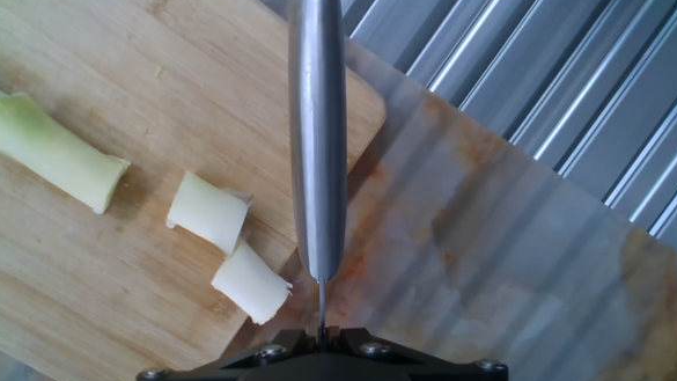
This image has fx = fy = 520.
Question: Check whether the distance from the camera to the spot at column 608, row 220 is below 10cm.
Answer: No

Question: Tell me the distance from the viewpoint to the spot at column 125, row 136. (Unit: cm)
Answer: About 27.9cm

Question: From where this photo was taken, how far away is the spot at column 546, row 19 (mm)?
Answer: About 321mm

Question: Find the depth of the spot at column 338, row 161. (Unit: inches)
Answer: About 5.6in

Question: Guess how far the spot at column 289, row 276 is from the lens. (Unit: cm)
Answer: About 31.9cm

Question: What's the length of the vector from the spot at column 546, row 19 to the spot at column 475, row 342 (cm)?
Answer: About 20.8cm

